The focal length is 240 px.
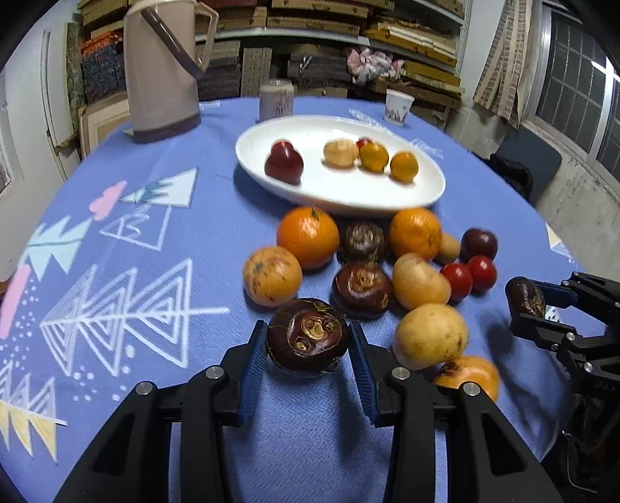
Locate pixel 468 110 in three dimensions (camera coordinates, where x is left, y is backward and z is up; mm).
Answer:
(-1146, -1277, 1047)

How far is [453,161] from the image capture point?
0.408m

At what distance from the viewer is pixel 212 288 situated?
16.3 centimetres

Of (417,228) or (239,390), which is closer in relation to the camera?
(239,390)

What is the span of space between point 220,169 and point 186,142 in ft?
0.496

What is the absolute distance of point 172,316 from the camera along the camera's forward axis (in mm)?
143

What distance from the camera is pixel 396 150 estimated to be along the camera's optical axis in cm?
33.8

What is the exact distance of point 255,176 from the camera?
20.8 centimetres

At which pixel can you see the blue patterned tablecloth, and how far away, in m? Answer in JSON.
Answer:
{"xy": [149, 233], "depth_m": 0.196}

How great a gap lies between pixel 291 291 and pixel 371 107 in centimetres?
71.1

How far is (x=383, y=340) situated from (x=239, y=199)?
0.189 metres

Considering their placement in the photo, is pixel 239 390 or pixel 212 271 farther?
pixel 212 271

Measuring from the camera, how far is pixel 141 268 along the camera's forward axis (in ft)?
0.549

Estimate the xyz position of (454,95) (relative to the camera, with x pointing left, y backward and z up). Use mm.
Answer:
(-1016, -1233, 1123)

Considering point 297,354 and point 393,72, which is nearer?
point 297,354

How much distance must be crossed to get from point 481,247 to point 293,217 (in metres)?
0.173

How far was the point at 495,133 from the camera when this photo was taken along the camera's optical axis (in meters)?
1.140

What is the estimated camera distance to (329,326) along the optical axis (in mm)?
107
